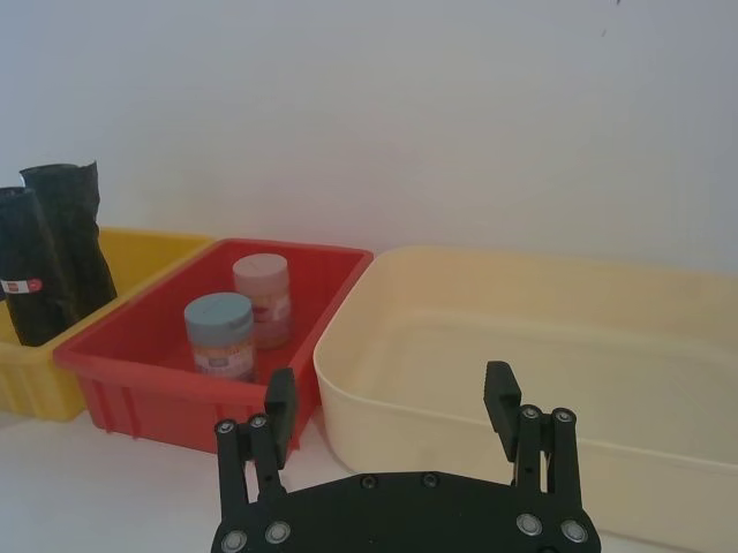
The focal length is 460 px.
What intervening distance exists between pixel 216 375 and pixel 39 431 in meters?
0.14

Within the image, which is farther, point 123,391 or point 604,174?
point 604,174

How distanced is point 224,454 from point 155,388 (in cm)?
18.6

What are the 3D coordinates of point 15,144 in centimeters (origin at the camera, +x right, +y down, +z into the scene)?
(-49.9, -18.6, 62.9)

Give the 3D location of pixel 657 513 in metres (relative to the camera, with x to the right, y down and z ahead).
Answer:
(0.153, 0.127, 0.239)

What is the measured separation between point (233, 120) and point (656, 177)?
1.522 feet

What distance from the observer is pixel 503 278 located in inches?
18.42

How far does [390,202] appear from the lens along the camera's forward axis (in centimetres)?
53.2

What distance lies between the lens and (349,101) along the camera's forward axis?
0.49m

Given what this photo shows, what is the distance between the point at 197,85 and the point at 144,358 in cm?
33.1

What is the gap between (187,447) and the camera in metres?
0.33

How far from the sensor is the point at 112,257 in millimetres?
562

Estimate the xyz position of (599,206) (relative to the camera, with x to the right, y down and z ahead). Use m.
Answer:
(0.232, -0.071, 0.460)

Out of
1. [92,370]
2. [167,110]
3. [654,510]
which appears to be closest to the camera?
[654,510]

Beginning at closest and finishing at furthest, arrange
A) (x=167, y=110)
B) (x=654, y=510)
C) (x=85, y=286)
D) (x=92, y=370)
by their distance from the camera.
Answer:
(x=654, y=510) < (x=92, y=370) < (x=85, y=286) < (x=167, y=110)

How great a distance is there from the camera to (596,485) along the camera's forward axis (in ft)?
0.79

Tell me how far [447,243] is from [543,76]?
197 mm

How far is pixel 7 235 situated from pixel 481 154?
42.6 cm

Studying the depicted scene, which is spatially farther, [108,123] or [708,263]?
[108,123]

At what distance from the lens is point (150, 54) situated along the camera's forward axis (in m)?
0.52

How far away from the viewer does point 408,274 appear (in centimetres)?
48.3

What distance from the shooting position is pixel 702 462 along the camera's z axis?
0.21m
